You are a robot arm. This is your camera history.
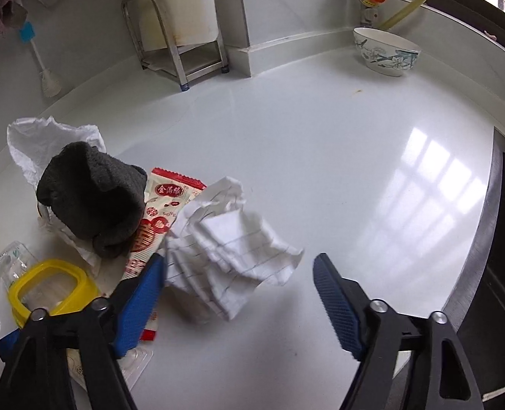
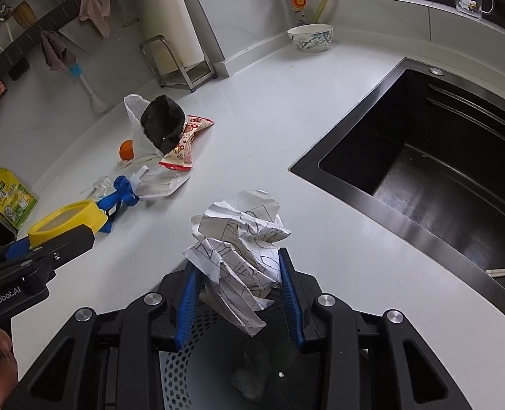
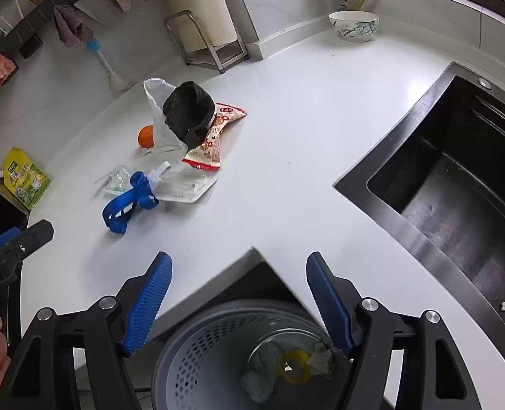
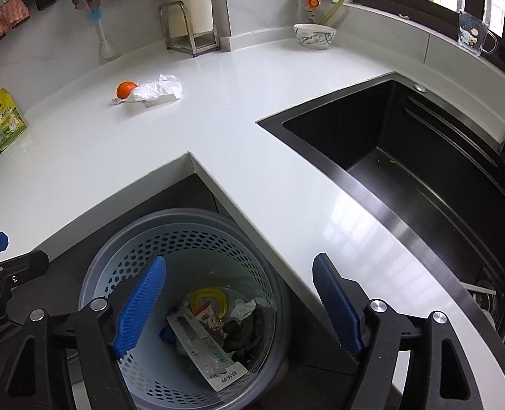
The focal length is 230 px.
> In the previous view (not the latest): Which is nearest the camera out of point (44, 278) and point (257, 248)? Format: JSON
{"value": "point (257, 248)"}
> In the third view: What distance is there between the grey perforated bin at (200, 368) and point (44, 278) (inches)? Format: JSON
{"value_in": 12.6}
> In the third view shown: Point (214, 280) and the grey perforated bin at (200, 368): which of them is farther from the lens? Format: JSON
{"value": "grey perforated bin at (200, 368)"}
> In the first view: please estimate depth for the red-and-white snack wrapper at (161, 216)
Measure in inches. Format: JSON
{"value_in": 5.1}
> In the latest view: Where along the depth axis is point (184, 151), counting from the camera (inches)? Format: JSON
{"value_in": 10.6}
